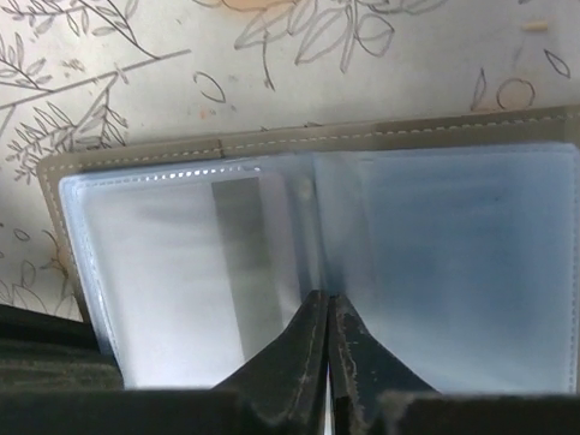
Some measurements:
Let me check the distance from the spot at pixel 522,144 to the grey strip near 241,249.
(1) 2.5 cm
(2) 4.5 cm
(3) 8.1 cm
(3)
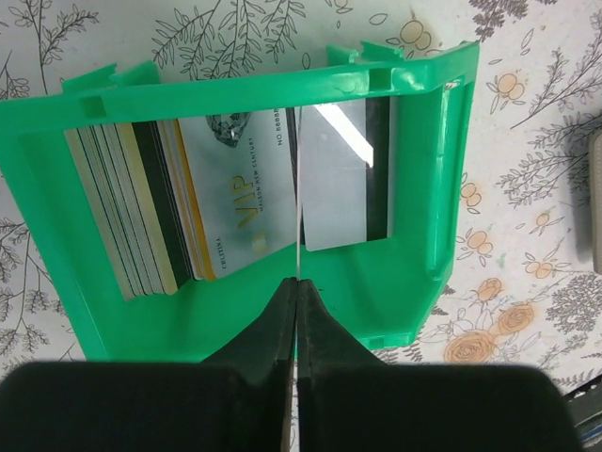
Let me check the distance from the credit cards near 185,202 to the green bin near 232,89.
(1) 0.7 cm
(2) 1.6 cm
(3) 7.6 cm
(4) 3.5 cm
(3)
